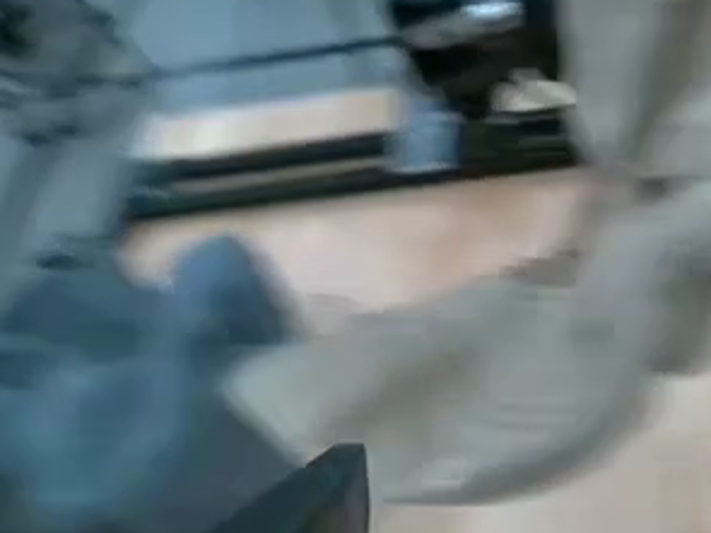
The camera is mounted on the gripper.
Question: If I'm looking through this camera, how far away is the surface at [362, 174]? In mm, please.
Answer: 801 millimeters

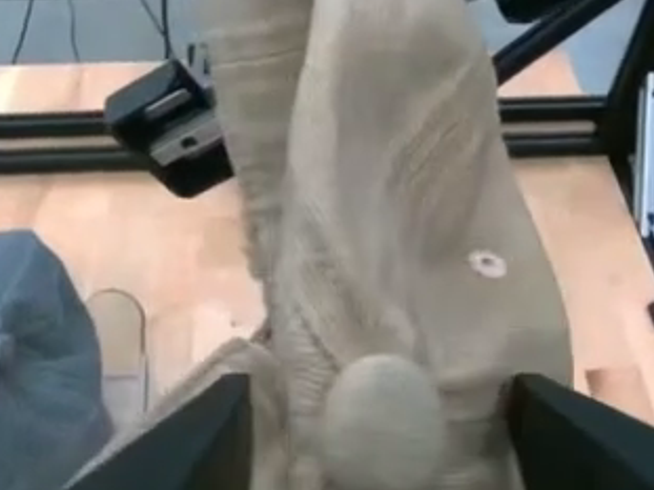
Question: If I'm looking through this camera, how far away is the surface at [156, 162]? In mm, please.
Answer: 272 millimeters

